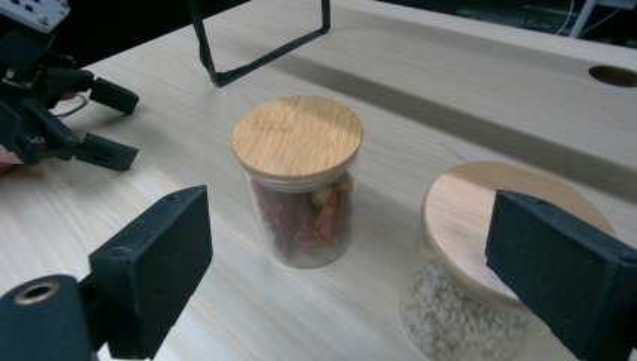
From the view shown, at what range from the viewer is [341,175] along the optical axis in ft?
0.519

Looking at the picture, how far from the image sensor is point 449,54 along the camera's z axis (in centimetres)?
40.8

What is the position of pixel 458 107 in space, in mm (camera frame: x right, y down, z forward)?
(140, -72, 324)

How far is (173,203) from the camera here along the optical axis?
79 millimetres

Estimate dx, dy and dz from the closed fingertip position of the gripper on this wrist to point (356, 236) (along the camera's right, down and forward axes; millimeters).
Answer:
(18, 32, 110)

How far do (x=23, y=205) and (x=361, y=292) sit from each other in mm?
271

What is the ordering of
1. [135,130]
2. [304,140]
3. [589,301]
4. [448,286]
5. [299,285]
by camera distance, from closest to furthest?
1. [589,301]
2. [448,286]
3. [304,140]
4. [299,285]
5. [135,130]

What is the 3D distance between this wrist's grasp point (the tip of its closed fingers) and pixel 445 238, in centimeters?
4.0

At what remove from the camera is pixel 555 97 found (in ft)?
1.086

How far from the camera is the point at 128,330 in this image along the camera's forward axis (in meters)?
0.061

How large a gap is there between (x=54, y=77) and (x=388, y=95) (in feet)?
1.013

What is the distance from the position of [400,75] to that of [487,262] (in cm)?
30.6

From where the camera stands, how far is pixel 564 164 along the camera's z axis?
10.28 inches

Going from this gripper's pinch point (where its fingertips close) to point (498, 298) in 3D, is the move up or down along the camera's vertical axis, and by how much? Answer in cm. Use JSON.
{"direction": "down", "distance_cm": 3.1}

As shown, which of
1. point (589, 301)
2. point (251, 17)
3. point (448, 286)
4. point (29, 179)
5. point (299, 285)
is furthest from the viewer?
point (251, 17)

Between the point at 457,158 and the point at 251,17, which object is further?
the point at 251,17

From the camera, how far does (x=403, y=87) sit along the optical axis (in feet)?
1.164

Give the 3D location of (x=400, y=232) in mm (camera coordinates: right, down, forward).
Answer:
(56, 36, 223)

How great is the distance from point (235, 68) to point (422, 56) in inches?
9.25

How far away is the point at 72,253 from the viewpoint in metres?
0.223

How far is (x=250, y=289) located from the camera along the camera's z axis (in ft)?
0.652

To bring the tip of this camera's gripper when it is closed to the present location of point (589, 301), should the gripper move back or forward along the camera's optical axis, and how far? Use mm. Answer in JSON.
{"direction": "back", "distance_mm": 50}

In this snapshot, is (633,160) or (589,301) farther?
(633,160)

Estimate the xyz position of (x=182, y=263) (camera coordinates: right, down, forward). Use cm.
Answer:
(-3.2, 2.0, 7.6)

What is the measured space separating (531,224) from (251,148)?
0.392 feet

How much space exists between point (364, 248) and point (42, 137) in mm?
237
